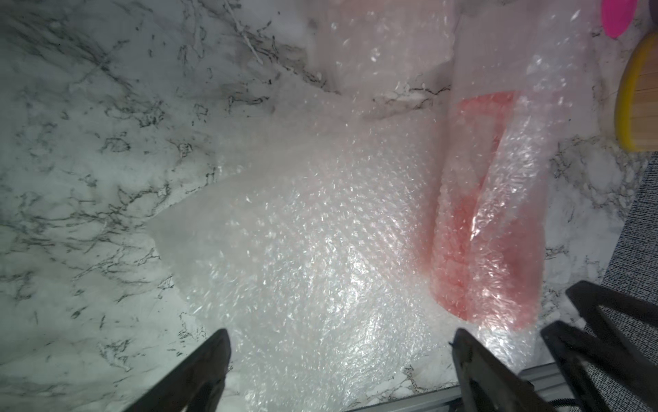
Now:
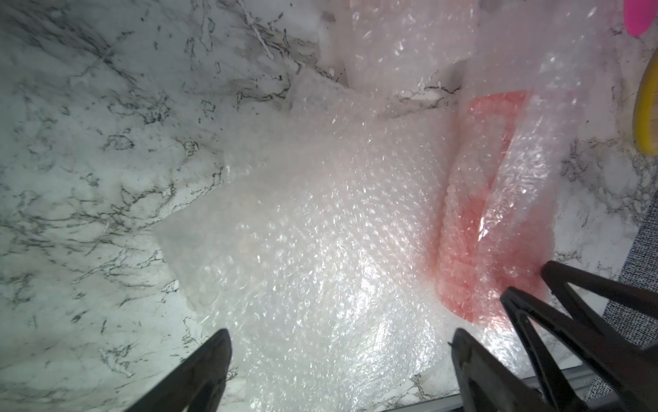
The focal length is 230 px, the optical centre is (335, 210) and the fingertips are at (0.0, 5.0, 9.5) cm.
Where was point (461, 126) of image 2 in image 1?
[450, 127]
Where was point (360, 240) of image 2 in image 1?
[349, 236]
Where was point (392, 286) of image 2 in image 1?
[381, 281]
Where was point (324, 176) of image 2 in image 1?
[311, 176]
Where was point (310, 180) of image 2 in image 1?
[297, 179]
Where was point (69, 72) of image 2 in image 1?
[68, 79]
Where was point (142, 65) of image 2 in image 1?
[137, 71]
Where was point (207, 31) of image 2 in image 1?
[199, 39]
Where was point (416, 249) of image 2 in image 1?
[405, 245]
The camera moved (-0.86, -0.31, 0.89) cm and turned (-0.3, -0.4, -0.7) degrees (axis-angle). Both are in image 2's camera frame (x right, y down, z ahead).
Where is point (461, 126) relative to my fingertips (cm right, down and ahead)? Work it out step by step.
In image 1: (450, 127)
Lens distortion: small
Corrected for the turn = (450, 127) rotated by (0.3, 0.4, 0.7) degrees = (453, 127)
Parallax in x = 453 - 461 = -8 px, too small to triangulate
Estimated depth ≈ 20.7 cm
Right of the camera ≈ 11.3 cm
Down from the camera ≈ -7.1 cm
From the fingertips = (right, down, depth) - fingertips = (11.3, -7.1, 20.7) - (0.0, 5.0, 9.5) = (11.3, -12.1, 11.2) cm
Would the fingertips close on that exact spot? no
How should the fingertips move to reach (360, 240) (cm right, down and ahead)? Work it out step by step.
In image 1: (349, 236)
Lens distortion: small
Corrected for the turn = (349, 236) rotated by (0.3, 0.4, 0.7) degrees = (350, 235)
Parallax in x = 350 - 360 = -10 px
Pixels from centre = 350 - 335 = 15 px
Depth = (focal length * move right - pixels from centre * move ahead) / parallax = (230 * (-0.86) - 15 * 0.89) / (-10) = (-197.8 - 13.35) / (-10) = -211.15 / (-10) = 21.1 cm
Right of the camera ≈ 2.3 cm
Down from the camera ≈ 2.6 cm
From the fingertips = (right, down, depth) - fingertips = (2.3, 2.6, 21.1) - (0.0, 5.0, 9.5) = (2.3, -2.4, 11.6) cm
Would the fingertips close on that exact spot? no
